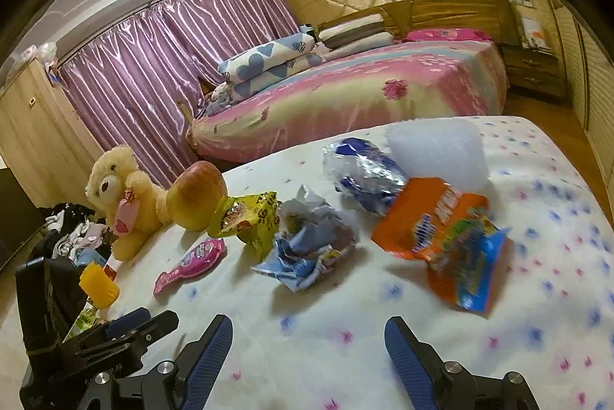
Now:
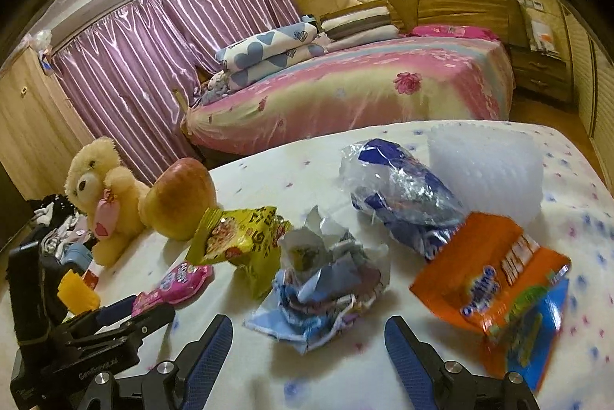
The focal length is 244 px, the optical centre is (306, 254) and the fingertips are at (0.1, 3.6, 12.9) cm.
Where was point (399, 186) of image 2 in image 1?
[363, 168]
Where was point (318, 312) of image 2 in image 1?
[304, 257]
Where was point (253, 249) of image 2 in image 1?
[259, 222]
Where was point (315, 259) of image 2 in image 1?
[302, 221]
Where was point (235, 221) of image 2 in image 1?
[244, 204]
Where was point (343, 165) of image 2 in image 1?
[325, 159]
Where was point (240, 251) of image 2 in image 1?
[249, 224]
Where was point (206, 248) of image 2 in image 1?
[222, 225]
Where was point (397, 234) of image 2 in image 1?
[364, 204]
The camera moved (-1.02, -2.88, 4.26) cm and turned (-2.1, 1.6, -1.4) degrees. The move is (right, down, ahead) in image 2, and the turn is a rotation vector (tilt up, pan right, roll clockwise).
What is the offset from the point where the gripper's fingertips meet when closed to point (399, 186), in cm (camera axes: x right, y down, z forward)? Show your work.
Match in image 1: (363, 168)
Lens distortion: too large to triangulate
Estimated depth ≈ 11.3 cm
Right of the camera ≈ 4.7 cm
Down from the camera ≈ -3.5 cm
Offset = (right, down, depth) − fingertips = (4.7, -3.5, 11.3) − (0.1, 3.6, 12.9) = (4.6, -7.1, -1.6) cm
Would the fingertips close on that exact spot? no
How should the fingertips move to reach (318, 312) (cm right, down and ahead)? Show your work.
Match in image 1: (304, 257)
Lens distortion: small
Without the rotation = (304, 257) rotated by (2.1, -1.6, 1.4) degrees = (297, 248)
Parallax in y = 248 − 312 = -64 px
Pixels from centre = 248 − 254 = -6 px
Depth = (focal length × move down − pixels from centre × move ahead) / parallax = (244 × (-2.88) − (-6) × 4.26) / (-64) = (-702.72 − (-25.56)) / (-64) = -677.16 / (-64) = 10.6 cm
Right of the camera = (x − centre x) × depth / focal length = (318 − 306) × 10.6 / 244 = 0.5 cm
Down from the camera = (y − centre y) × depth / focal length = (312 − 254) × 10.6 / 244 = 2.5 cm
Offset = (right, down, depth) − fingertips = (0.5, 2.5, 10.6) − (0.1, 3.6, 12.9) = (0.4, -1.1, -2.3) cm
Would the fingertips close on that exact spot? maybe
